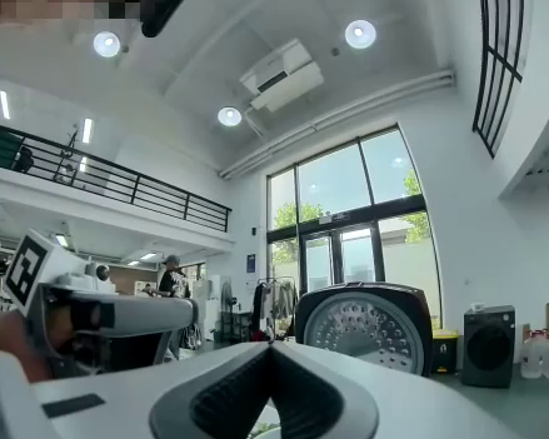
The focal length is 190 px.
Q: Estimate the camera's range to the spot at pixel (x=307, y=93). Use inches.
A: 167 inches, roughly.
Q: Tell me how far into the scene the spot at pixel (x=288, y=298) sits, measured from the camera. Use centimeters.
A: It's roughly 344 centimeters from the lens.
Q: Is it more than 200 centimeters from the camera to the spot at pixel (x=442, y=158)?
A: yep
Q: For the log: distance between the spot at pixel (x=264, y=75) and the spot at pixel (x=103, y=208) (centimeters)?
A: ~378 centimeters
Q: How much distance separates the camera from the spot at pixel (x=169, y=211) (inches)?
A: Roughly 168 inches.
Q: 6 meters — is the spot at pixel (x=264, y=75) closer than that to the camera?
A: yep
